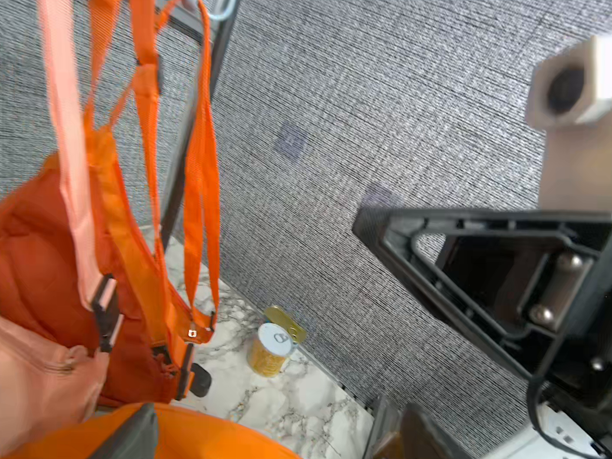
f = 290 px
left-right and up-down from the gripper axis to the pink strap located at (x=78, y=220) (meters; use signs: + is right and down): (-0.138, -0.014)
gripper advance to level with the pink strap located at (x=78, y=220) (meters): 0.130
